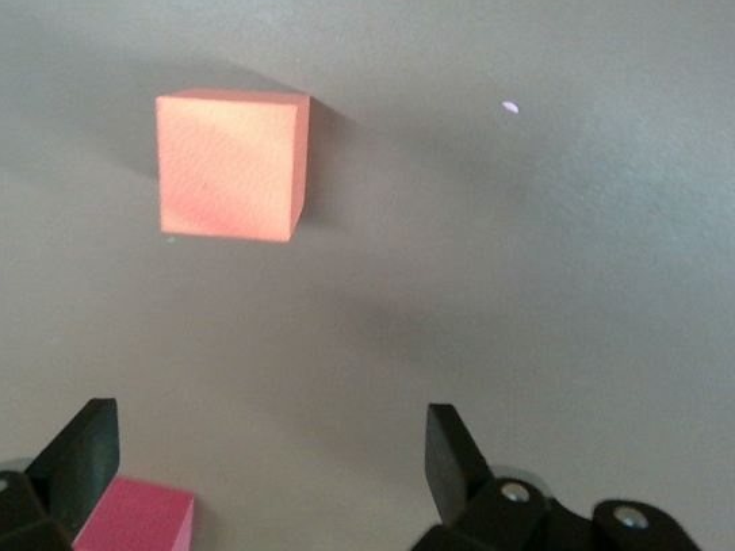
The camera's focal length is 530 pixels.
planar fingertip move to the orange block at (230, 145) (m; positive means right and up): [-0.022, 0.093]
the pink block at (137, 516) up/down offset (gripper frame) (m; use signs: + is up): -0.143
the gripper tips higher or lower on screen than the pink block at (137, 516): higher
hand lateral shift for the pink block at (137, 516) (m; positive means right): -0.102
